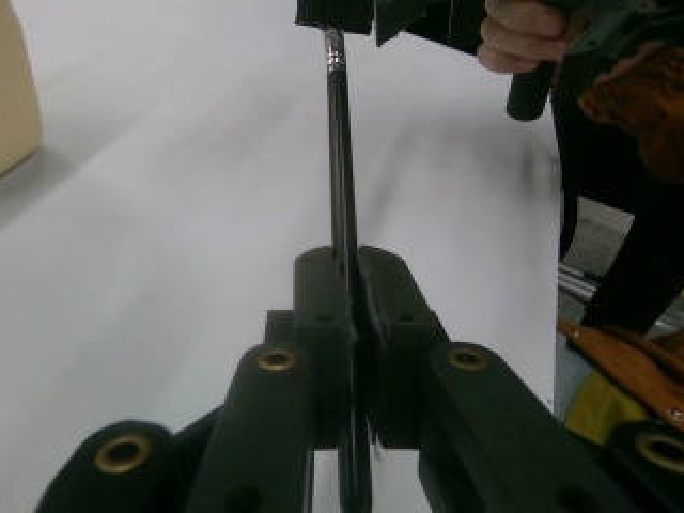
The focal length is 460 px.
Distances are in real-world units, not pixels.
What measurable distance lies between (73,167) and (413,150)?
24.0cm

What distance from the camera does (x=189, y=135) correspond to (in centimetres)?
30.6

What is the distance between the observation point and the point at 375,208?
0.306 m

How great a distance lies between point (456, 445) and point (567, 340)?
346mm

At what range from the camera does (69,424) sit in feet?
0.546

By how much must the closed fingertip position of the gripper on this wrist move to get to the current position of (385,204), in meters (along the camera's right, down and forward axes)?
(0.028, -0.041, 0.198)

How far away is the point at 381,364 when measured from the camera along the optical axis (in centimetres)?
7.8

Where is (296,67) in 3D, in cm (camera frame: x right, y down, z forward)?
(-4.2, -17.1, 41.4)

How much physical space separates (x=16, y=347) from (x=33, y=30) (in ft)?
0.978

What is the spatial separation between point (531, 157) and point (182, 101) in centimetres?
29.0

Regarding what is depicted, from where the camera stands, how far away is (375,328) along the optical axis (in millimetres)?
81

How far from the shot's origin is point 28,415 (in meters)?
0.164

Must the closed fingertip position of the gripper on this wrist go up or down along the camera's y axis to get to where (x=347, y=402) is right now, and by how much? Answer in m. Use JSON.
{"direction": "down", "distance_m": 0.018}

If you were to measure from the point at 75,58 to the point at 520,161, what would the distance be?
364 millimetres

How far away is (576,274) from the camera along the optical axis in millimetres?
1449

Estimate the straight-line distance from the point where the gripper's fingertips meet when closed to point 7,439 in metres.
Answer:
0.143

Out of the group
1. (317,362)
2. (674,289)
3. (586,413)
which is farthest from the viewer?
(674,289)

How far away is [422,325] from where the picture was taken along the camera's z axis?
77mm

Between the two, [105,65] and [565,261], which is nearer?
[105,65]

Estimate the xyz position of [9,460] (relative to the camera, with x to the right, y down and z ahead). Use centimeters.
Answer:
(-11.8, 7.3, 15.3)

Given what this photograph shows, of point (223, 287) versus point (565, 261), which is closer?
point (223, 287)

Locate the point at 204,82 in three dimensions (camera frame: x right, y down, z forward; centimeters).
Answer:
(-10.9, -13.8, 35.8)

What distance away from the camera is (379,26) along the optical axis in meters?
0.238

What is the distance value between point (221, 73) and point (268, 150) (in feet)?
0.352

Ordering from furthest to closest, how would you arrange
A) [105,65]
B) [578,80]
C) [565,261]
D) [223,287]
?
[565,261]
[105,65]
[223,287]
[578,80]

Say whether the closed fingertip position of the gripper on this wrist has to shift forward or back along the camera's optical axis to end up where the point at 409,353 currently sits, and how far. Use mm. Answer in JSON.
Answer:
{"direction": "back", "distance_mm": 36}

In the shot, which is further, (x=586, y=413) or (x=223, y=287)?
(x=586, y=413)
